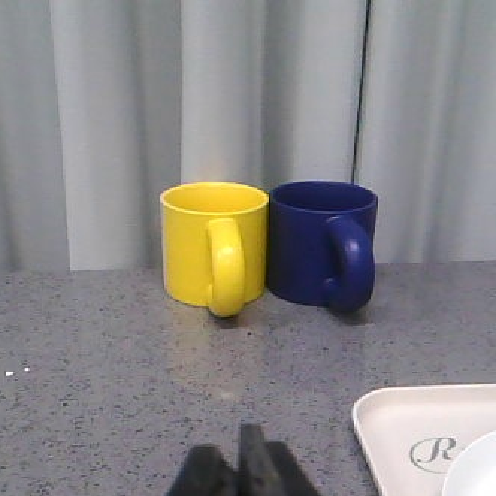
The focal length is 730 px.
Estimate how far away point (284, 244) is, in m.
0.595
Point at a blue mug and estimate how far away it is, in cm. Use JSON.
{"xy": [320, 262], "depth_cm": 58.4}
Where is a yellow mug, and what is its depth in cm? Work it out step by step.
Position in the image: (214, 220)
Edges: (163, 249), (265, 249)
Apparent span = 265 - 163 = 102 px
True span ≈ 8.4 cm
Depth = focal length * true span / apparent span = 730 * 8.4 / 102 = 60.1 cm
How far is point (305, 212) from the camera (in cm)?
56.9
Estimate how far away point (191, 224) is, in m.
0.571
